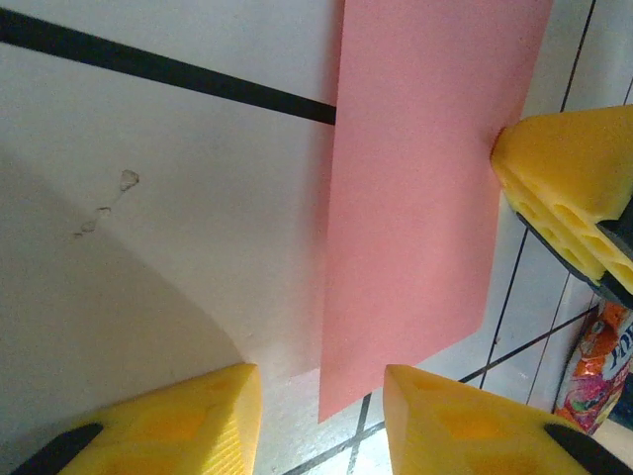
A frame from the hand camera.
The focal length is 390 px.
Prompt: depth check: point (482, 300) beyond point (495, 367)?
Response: no

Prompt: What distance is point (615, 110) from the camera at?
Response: The camera is 10.3 cm from point (615, 110).

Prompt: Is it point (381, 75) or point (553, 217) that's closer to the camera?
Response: That's point (381, 75).

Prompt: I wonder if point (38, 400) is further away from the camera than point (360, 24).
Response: no

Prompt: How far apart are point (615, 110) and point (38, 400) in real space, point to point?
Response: 14.5 cm or so.

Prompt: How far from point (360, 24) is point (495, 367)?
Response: About 19.3 cm apart.

